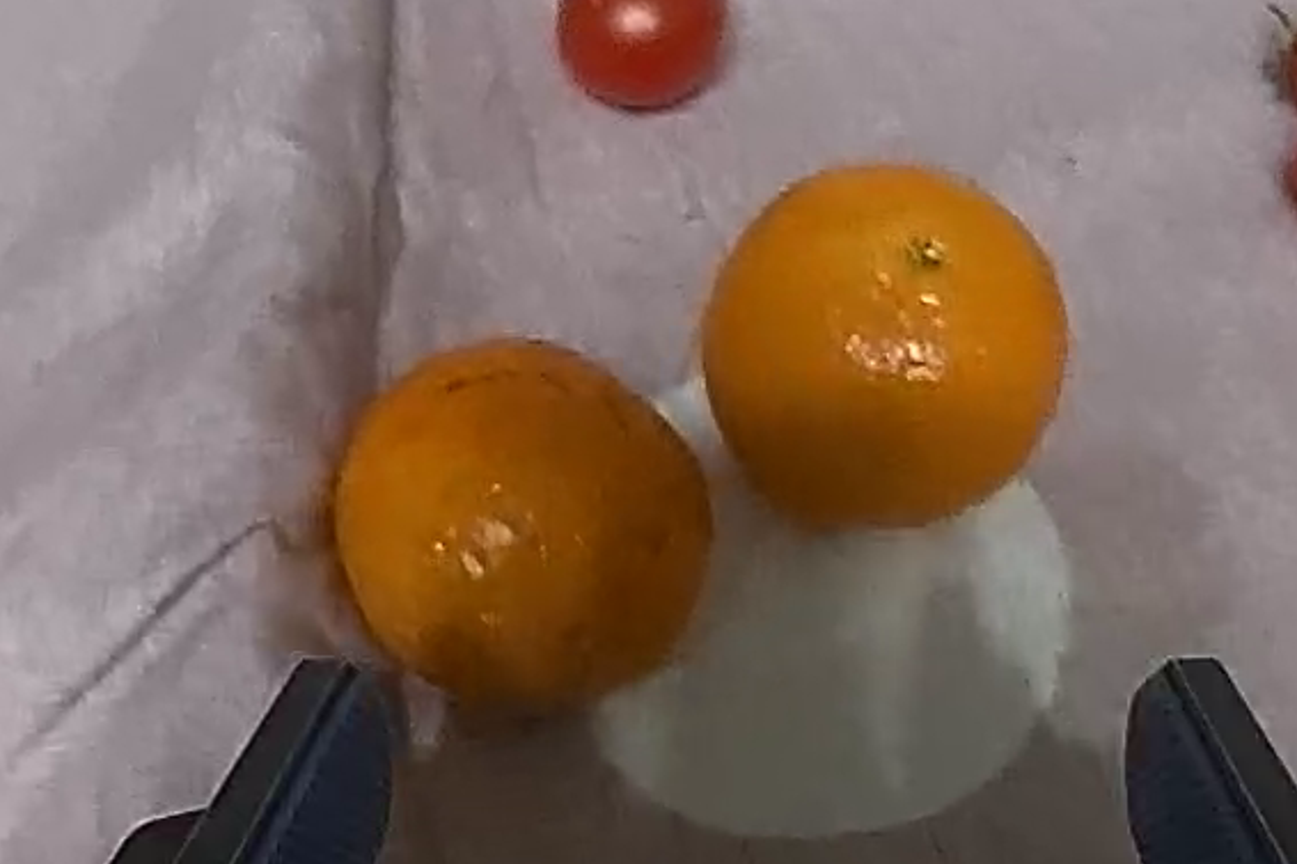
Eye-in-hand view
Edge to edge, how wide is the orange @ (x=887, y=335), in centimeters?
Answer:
approximately 4.4 cm
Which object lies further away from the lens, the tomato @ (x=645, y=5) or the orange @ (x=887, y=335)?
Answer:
the tomato
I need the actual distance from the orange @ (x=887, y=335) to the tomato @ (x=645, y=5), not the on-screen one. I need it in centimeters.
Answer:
approximately 8.3 cm
